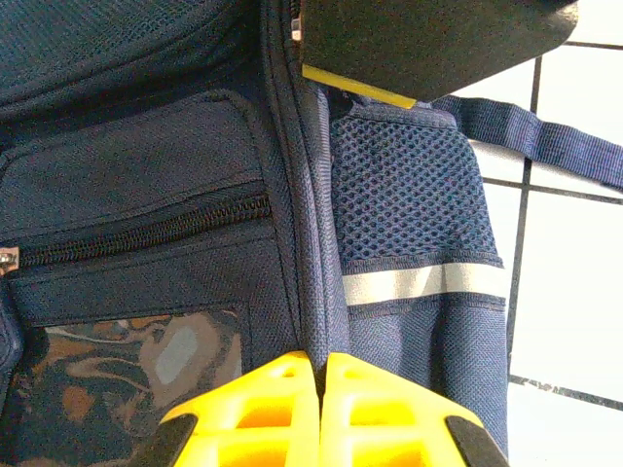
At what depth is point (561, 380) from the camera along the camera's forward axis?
17.6cm

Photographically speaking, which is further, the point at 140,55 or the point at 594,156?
the point at 594,156

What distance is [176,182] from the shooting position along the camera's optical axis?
12.5 centimetres

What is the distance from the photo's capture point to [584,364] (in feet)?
0.581

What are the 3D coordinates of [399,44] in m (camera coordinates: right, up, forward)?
(0.018, 0.039, 0.078)

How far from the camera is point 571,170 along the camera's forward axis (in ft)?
0.673

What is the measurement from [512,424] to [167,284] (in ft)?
0.533

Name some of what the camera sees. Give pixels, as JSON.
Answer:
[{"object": "netted side pocket", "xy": [409, 185]}]

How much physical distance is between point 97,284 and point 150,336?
1.03 inches

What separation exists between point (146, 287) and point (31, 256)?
0.048 m

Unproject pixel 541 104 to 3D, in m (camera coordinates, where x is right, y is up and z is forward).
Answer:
(0.134, 0.076, 0.221)

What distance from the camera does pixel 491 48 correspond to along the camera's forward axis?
0.255 ft

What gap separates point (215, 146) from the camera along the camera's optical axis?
121 millimetres

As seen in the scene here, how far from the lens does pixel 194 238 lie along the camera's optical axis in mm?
122

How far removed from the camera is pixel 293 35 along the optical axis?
0.366 feet

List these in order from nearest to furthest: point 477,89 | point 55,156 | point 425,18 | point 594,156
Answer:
1. point 425,18
2. point 55,156
3. point 594,156
4. point 477,89

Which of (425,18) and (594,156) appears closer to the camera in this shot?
(425,18)

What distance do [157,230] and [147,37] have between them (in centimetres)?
6.4
